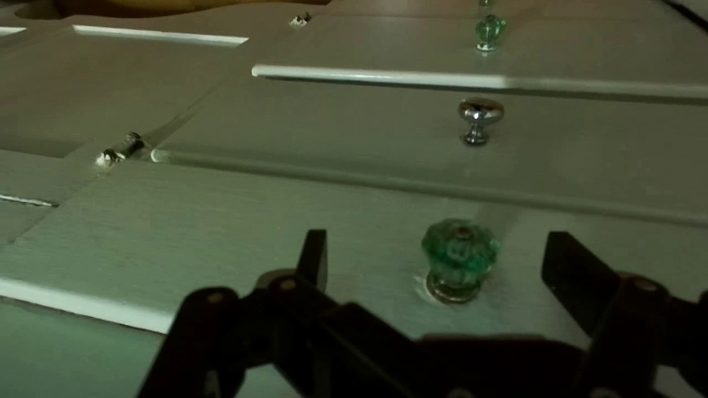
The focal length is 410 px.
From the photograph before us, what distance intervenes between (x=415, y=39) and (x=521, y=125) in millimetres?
201

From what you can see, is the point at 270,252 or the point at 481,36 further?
the point at 481,36

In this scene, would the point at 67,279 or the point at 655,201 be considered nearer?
the point at 67,279

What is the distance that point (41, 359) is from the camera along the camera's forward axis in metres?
0.17

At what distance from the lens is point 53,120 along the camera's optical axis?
36.9 cm

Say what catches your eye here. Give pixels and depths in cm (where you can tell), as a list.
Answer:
- chrome knob (479, 121): 27.0 cm
- green glass knob (461, 256)

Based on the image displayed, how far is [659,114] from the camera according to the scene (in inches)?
12.05

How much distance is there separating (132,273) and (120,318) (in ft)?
0.08

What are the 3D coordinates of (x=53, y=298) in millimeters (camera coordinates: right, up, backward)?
(-145, -47, -194)

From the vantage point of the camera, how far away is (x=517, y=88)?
1.150 feet

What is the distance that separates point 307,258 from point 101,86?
42.2cm

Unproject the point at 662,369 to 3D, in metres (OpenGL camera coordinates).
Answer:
(0.124, -0.069, -0.165)

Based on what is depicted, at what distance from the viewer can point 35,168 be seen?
0.30 m

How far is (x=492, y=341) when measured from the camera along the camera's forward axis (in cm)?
9.5

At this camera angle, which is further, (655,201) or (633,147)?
(633,147)

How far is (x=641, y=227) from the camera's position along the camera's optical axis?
0.21 metres

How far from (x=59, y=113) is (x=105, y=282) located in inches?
10.65

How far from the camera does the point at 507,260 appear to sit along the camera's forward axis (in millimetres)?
194
